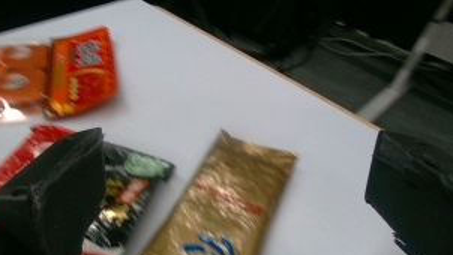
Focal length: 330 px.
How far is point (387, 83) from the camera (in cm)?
171.5
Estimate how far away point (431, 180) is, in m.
0.069
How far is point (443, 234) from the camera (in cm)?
6.7
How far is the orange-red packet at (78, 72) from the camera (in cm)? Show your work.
True size ≈ 8.0 cm
Edges: (52, 77), (114, 67)
Apparent size = √((114 − 52)² + (77 − 67)²) = 63 px
Depth = focal length × true size / apparent size = 330 × 8.0 / 63 = 41.9 cm
